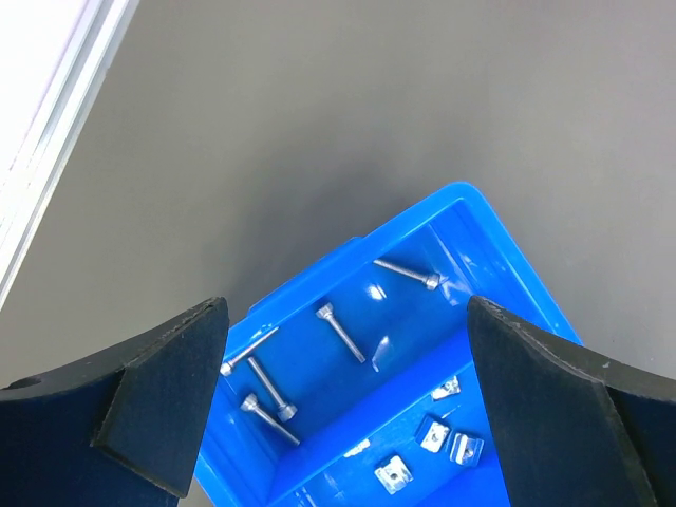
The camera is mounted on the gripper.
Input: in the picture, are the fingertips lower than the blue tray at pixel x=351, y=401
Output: no
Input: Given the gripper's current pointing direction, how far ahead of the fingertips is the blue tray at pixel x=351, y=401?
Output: 2.3 cm
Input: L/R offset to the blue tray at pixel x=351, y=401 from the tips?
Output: right: 0.4 cm
